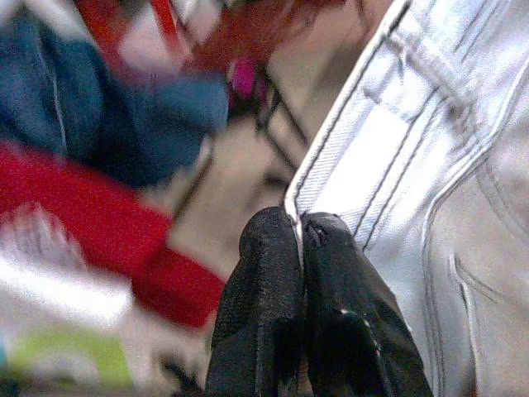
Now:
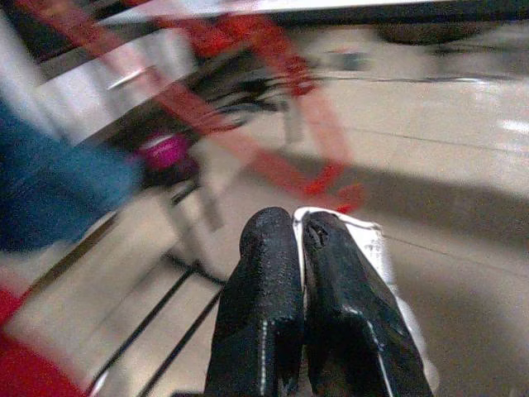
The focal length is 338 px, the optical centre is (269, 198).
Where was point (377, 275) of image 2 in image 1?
on the gripper
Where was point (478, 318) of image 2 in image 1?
out of view
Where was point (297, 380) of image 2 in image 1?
on the gripper
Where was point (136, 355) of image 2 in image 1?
hidden
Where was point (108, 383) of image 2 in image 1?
hidden
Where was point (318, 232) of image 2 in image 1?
on the gripper
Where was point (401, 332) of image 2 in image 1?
on the gripper
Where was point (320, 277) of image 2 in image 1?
on the gripper
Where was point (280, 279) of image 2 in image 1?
on the gripper
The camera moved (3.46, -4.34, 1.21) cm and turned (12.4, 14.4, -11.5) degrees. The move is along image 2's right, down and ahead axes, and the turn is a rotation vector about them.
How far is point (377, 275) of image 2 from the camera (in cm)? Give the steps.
Match in image 1: it moves with the camera, so can't triangulate
Depth by eye ≈ 7.2 cm
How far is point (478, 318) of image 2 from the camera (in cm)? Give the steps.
Match in image 1: out of view, so can't triangulate
Depth by eye ≈ 84.3 cm
